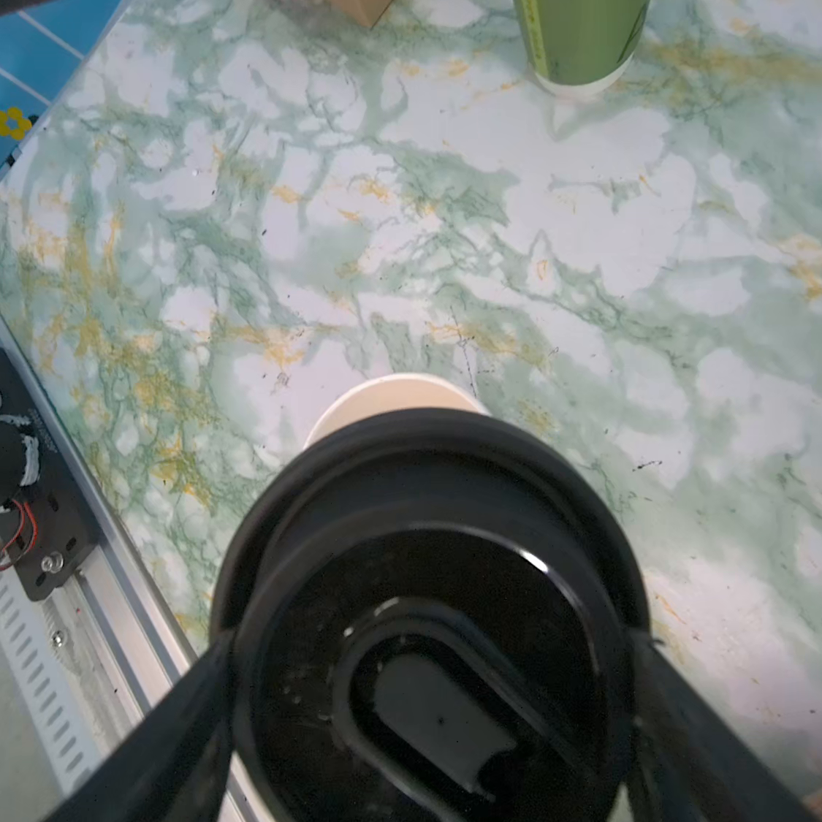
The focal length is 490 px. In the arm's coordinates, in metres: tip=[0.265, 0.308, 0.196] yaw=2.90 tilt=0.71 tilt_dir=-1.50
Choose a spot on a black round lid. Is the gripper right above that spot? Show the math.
Black round lid: at (434, 581)
Where the gripper would land: (414, 660)
Error right in the picture ≈ 0.008 m
Error up in the picture ≈ 0.016 m
Picture right, in the arm's axes = (cos(yaw), sin(yaw)) = (cos(2.90), sin(2.90)) = (-0.971, 0.239)
Picture up, in the arm's axes = (-sin(yaw), cos(yaw)) = (-0.239, -0.971)
Move = error right × picture right + error up × picture up = 0.008 × (-0.971, 0.239) + 0.016 × (-0.239, -0.971) = (-0.012, -0.014) m
New position = tip + move = (0.265, 0.308) + (-0.012, -0.014) = (0.253, 0.294) m
Distance to move = √((-0.012)² + (-0.014)²) = 0.018 m
Lined up (within 0.02 m)? 0.018 < 0.02, so yes
